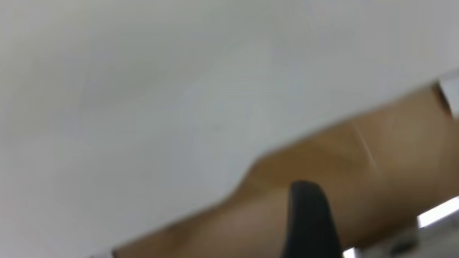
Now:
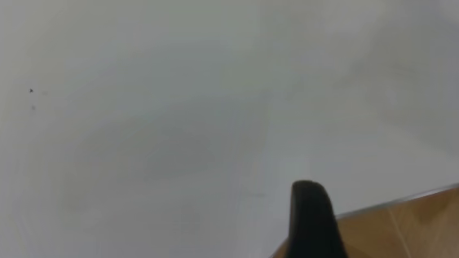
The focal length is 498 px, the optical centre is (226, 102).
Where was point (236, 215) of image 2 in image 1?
[196, 152]
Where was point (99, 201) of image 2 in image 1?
[49, 156]
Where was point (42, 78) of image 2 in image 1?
out of view
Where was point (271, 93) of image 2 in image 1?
[219, 18]
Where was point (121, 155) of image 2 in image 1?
[65, 104]
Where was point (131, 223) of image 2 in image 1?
[88, 174]
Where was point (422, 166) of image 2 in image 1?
[379, 79]
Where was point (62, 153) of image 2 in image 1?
out of view
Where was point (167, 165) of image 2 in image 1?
[117, 109]
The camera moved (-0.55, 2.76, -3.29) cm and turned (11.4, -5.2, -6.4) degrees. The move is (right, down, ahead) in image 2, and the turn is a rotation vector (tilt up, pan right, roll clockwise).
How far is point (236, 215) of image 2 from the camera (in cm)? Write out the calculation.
In image 1: (196, 152)
Lens distortion: small
Without the rotation = (196, 152) rotated by (-11.4, 5.2, 6.4) degrees = (230, 254)
Shift in y = 254 - 215 = 39 px
Pixels from centre = 254 - 102 = 152 px
Depth = (focal length * move down - pixels from centre * move ahead) / shift = (498 * 2.76 - 152 * (-3.29)) / 39 = (1374.48 - (-500.08)) / 39 = 1874.56 / 39 = 48.1 cm
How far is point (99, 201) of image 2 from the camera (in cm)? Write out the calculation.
In image 1: (49, 156)
Lens distortion: small
Without the rotation = (49, 156) rotated by (-11.4, 5.2, 6.4) degrees = (82, 238)
Shift in y = 238 - 201 = 37 px
Pixels from centre = 238 - 102 = 136 px
Depth = (focal length * move down - pixels from centre * move ahead) / shift = (498 * 2.76 - 136 * (-3.29)) / 37 = (1374.48 - (-447.44)) / 37 = 1821.92 / 37 = 49.2 cm
